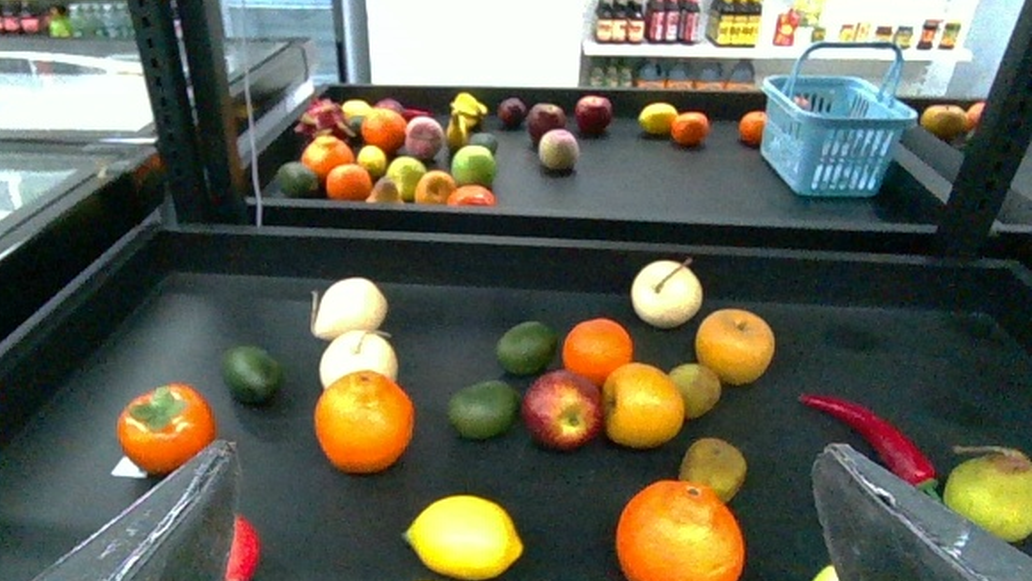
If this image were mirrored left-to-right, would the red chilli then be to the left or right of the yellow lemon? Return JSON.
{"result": "left"}

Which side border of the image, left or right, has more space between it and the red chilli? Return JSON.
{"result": "left"}

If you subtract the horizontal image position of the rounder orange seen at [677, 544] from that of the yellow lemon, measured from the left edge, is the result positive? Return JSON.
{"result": "no"}

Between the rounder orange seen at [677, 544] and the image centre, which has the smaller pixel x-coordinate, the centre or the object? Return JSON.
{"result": "the centre"}

